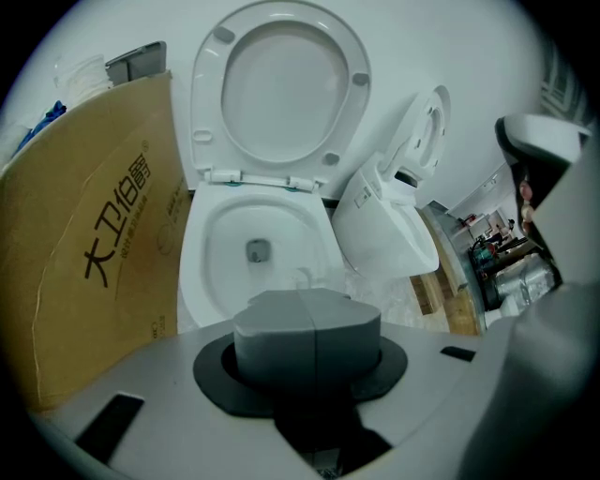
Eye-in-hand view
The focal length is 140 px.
(1) Checking: how far is the surface at x=421, y=293 from my camera right now?
Solution: 899 mm.
(2) how far between the surface at x=277, y=257 and the surface at x=421, y=293
Solution: 1193 mm.
(3) Camera distance of the surface at x=192, y=232?
Solution: 245 mm.
(4) nearer the camera? the surface at x=408, y=152 or the surface at x=387, y=135
Solution: The surface at x=408, y=152.
